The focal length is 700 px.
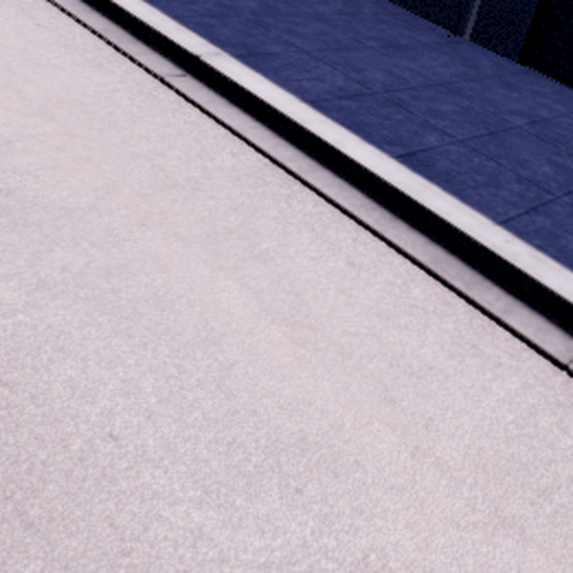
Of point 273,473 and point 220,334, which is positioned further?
point 220,334

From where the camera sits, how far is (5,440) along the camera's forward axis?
375 centimetres

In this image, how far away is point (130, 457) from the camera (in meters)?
3.77

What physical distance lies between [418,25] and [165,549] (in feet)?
31.3

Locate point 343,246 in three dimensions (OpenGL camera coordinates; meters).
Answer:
(0.48, 0.34, -5.61)

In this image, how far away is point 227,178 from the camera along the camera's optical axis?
20.1 ft

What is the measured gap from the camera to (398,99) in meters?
7.81

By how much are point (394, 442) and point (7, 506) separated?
6.22ft

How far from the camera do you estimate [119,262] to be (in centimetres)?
496

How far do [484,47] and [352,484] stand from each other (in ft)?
29.6

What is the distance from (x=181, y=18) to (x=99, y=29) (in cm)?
95

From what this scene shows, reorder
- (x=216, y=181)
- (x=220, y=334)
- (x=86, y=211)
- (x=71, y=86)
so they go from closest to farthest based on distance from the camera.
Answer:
1. (x=220, y=334)
2. (x=86, y=211)
3. (x=216, y=181)
4. (x=71, y=86)

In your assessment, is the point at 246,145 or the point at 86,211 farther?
the point at 246,145

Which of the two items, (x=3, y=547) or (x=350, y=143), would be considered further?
(x=350, y=143)

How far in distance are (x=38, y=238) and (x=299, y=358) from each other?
194cm

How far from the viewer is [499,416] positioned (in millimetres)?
4404

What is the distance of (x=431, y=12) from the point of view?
11122mm

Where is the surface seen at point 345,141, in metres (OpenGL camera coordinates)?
(0.58, 1.39, -6.52)

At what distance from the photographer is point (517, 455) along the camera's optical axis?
4.17m

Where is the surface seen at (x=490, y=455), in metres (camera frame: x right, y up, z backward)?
(1.21, -0.96, -4.14)

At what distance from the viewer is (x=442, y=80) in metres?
8.76

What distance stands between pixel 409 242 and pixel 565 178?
7.86ft

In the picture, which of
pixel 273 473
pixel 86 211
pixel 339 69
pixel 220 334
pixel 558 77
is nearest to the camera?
pixel 273 473
